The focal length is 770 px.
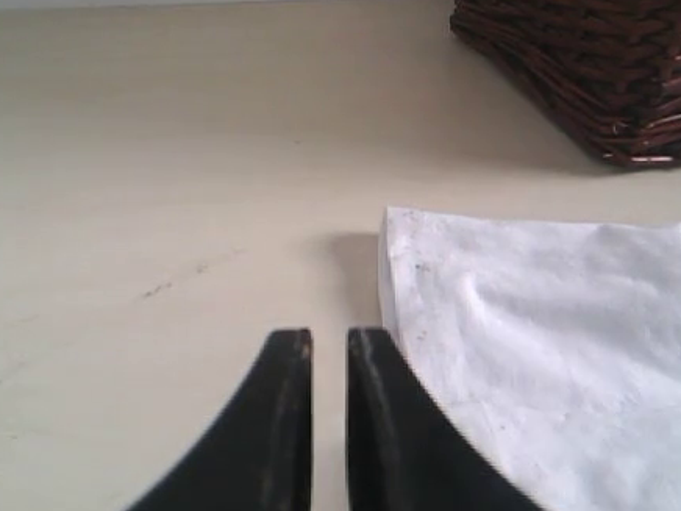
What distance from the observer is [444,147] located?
1.593 feet

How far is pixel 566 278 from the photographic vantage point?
39.2cm

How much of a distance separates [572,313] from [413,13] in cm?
36.7

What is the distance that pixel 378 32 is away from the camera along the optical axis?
62.1 cm

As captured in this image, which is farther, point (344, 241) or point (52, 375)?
point (344, 241)

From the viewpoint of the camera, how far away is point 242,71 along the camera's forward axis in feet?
1.852

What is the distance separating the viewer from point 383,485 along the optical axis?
0.281ft

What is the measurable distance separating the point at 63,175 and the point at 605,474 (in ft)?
1.090

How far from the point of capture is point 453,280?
38.9 centimetres

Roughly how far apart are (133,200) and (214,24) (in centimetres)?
25.0

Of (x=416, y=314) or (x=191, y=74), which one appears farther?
(x=191, y=74)

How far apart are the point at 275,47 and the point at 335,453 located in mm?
374

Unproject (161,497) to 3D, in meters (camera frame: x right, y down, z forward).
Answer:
(-0.017, 0.022, 0.075)

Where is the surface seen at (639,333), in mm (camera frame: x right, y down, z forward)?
(137, 35, 363)

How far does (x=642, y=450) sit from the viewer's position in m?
0.316

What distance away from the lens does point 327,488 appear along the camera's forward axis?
0.303 meters

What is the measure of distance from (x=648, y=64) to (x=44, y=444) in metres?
0.357

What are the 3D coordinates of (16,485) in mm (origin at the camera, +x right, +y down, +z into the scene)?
(-123, 86, 301)

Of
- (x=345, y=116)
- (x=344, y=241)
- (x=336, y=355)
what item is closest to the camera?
(x=336, y=355)

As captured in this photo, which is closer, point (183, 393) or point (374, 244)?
point (183, 393)

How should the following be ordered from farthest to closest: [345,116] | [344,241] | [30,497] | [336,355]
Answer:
[345,116] → [344,241] → [336,355] → [30,497]

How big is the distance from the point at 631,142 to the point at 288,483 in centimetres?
41.3

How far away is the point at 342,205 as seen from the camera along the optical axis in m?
0.438
